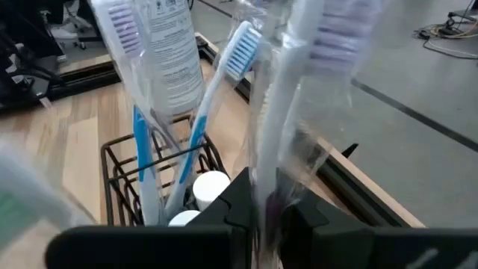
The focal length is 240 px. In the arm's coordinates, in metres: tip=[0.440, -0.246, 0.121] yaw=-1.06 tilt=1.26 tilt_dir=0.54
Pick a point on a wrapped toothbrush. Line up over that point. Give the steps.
Wrapped toothbrush: at (278, 112)
Where the gripper would land: below the image
Error right in the image ≈ 0.005 m
Error up in the image ≈ -0.016 m (measured in the arm's xy plane; from this camera angle, the point appears above the landing spot)
Image right, in the arm's axes = (cos(yaw), sin(yaw)) = (cos(-1.06), sin(-1.06)) = (0.489, -0.872)
Image up, in the arm's axes = (-sin(yaw), cos(yaw)) = (0.872, 0.489)
Move = error right * image right + error up * image up = 0.005 * (0.489, -0.872) + (-0.016) * (0.872, 0.489) = (-0.012, -0.012) m
Target = tip + move = (0.440, -0.246) + (-0.012, -0.012) = (0.428, -0.258) m
Length of the move = sqrt((-0.012)^2 + (-0.012)^2) = 0.017 m
Lined up before moving (within 0.02 m)? 0.017 < 0.02, so yes
